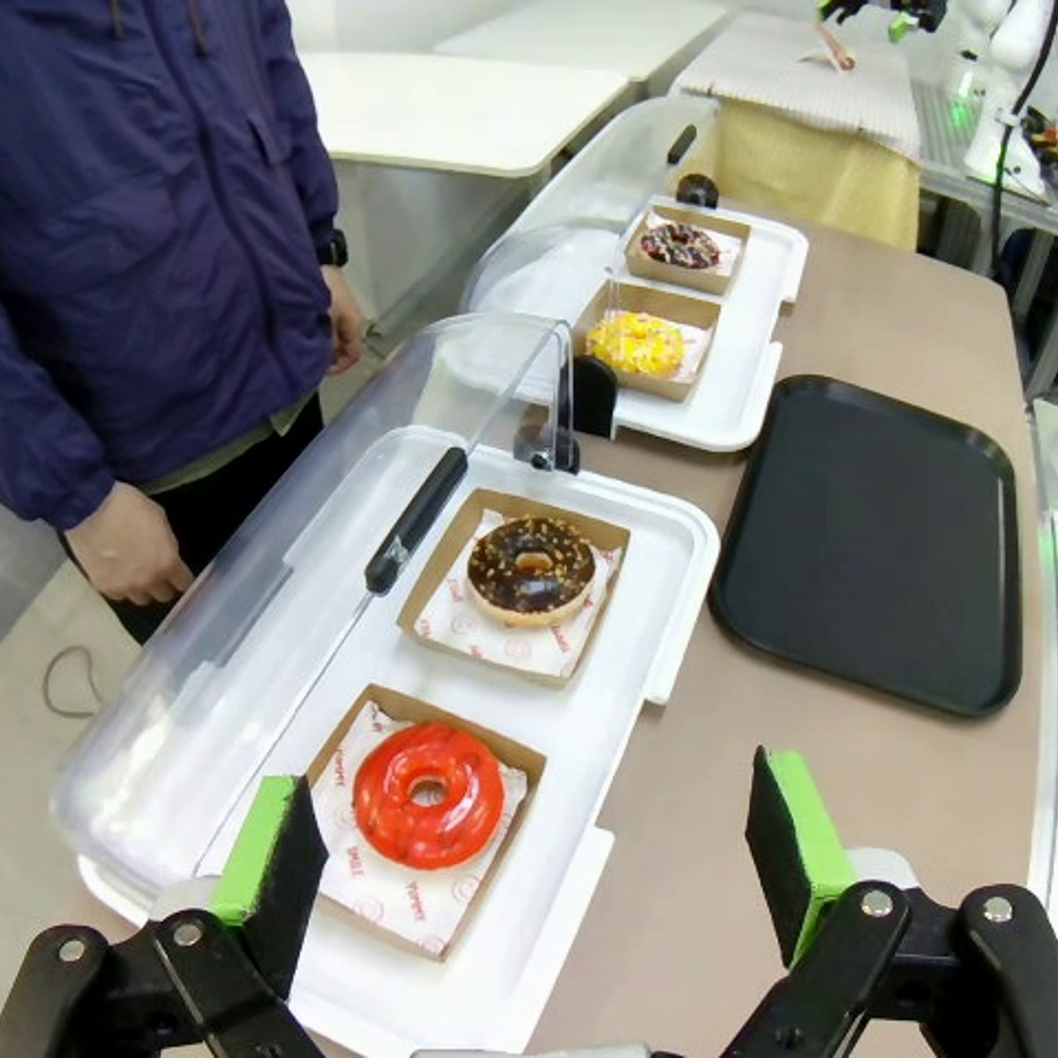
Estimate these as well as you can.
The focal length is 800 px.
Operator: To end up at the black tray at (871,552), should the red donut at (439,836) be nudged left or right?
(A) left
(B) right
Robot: B
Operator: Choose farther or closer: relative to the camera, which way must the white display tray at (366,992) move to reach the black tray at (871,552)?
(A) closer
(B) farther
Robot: B
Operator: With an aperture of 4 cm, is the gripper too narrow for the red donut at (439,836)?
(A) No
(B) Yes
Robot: B
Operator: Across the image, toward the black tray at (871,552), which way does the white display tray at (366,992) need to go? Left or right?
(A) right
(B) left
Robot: A
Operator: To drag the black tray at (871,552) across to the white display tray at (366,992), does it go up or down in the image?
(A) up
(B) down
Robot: B
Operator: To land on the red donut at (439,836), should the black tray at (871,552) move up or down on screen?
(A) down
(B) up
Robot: A
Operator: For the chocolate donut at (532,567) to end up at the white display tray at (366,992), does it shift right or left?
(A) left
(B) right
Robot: A
